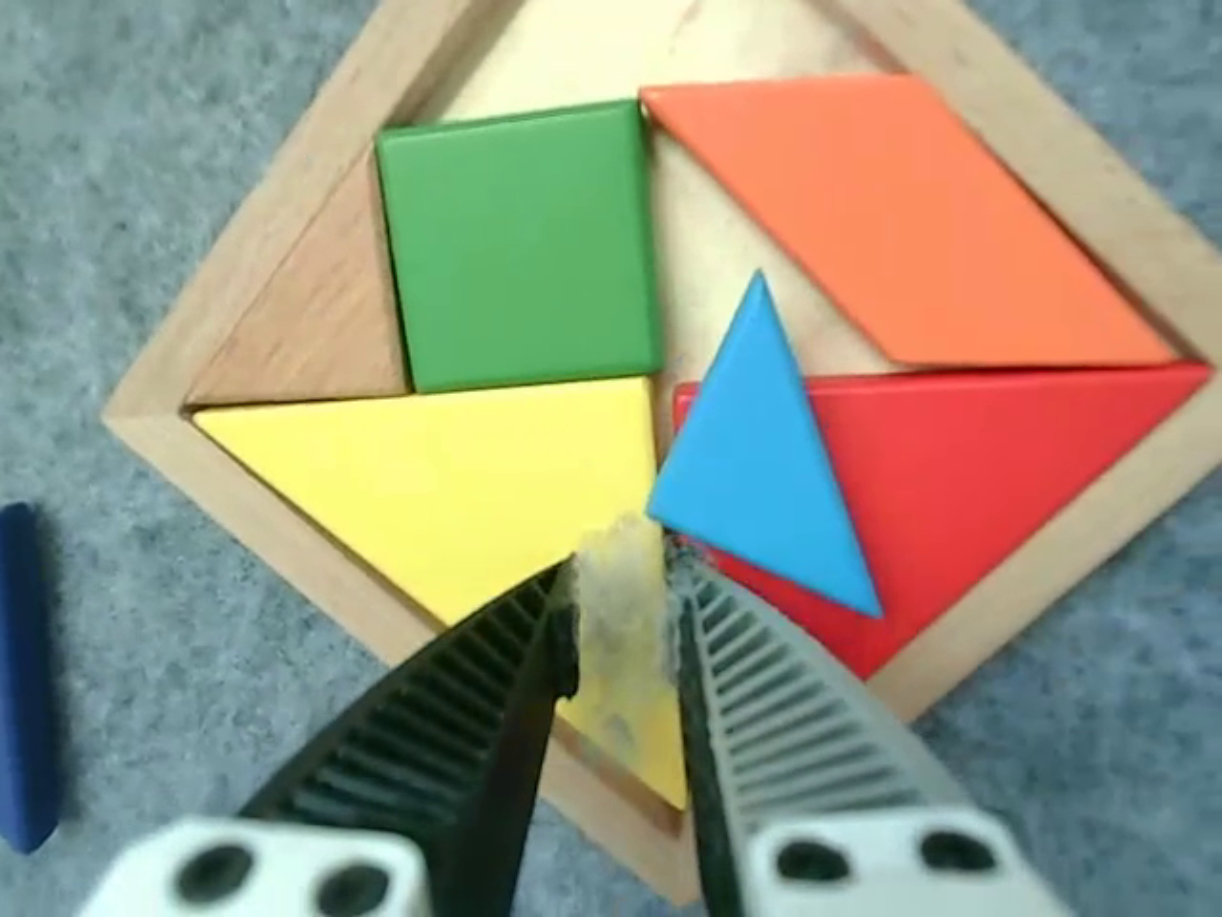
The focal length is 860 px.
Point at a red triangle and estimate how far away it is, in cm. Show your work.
Position in the image: (993, 469)
Edge pixels: (884, 377), (1025, 538)
Span in pixels = √((1025 − 884)² + (538 − 377)²) = 214 px
Physical span ≈ 2.9 cm
Depth = focal length × physical span / span in pixels = 860 × 2.9 / 214 = 11.7 cm
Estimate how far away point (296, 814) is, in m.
0.081
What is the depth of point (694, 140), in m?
0.110
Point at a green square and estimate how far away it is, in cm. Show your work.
Position in the image: (518, 251)
Edge pixels: (507, 117), (540, 383)
Span in pixels = √((540 − 507)² + (383 − 117)²) = 268 px
Physical span ≈ 3.5 cm
Depth = focal length × physical span / span in pixels = 860 × 3.5 / 268 = 11.2 cm
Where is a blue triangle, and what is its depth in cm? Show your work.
Position in the image: (764, 449)
Edge pixels: (650, 503), (823, 442)
Span in pixels = √((823 − 650)² + (503 − 442)²) = 183 px
Physical span ≈ 2.4 cm
Depth = focal length × physical span / span in pixels = 860 × 2.4 / 183 = 11.3 cm
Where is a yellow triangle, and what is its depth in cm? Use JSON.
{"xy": [442, 480], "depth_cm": 12.7}
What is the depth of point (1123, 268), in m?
0.109
